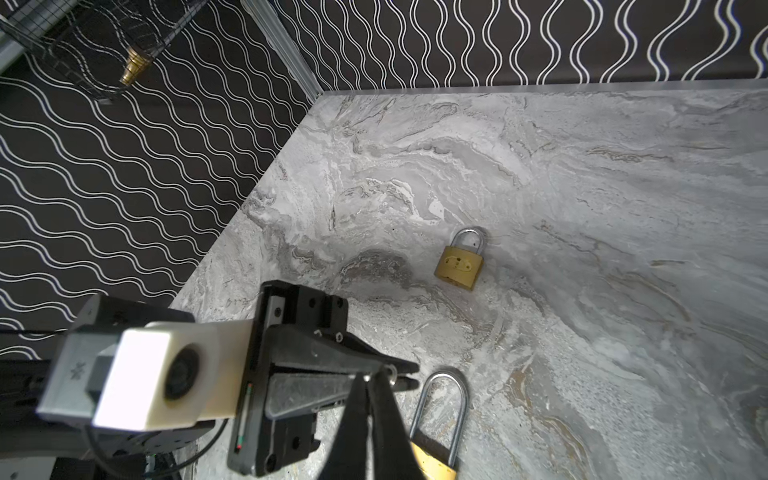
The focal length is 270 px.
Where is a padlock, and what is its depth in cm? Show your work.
Location: (430, 462)
Endpoints: (412, 420), (462, 429)
Apparent size = √((462 − 412)² + (429 − 420)²) = 51 px
Physical size ≈ 4.9 cm
Depth = focal length × physical size ÷ apparent size = 270 × 4.9 ÷ 51 = 25.9 cm
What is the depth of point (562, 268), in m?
0.286
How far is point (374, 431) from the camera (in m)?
0.069
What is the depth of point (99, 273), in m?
0.534
